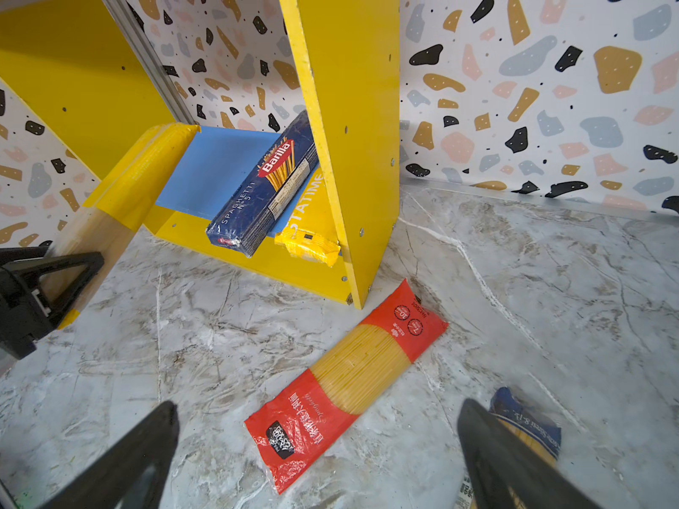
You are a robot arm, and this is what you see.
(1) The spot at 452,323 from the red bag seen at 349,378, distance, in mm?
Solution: That's roughly 166 mm.
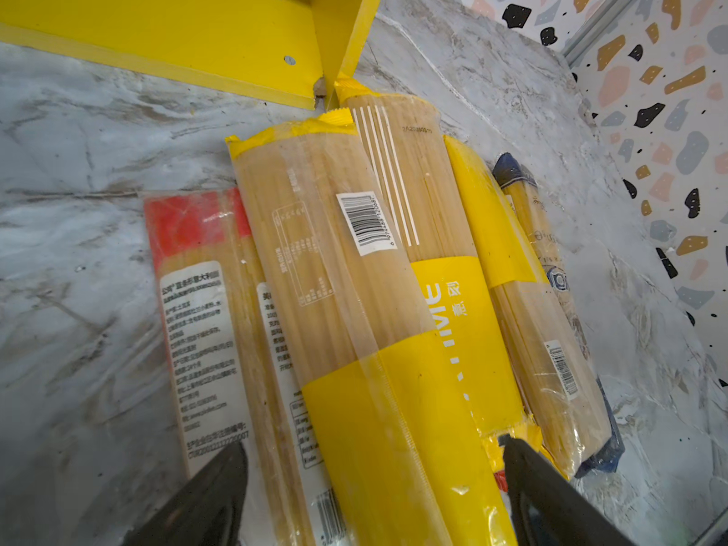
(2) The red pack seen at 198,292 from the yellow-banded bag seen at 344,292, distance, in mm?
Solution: That's roughly 80 mm.
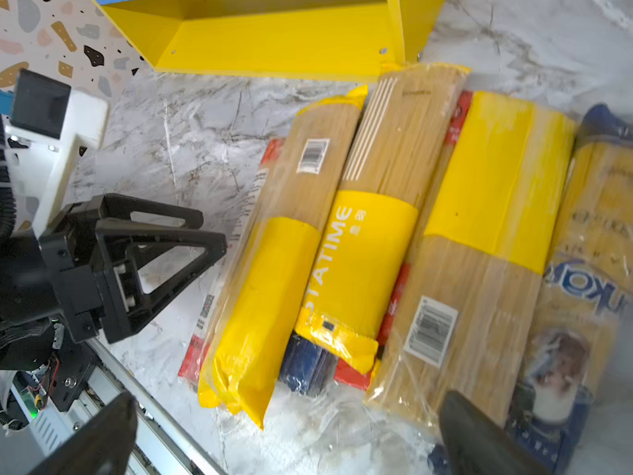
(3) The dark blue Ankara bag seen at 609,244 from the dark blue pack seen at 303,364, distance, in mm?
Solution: That's roughly 228 mm.
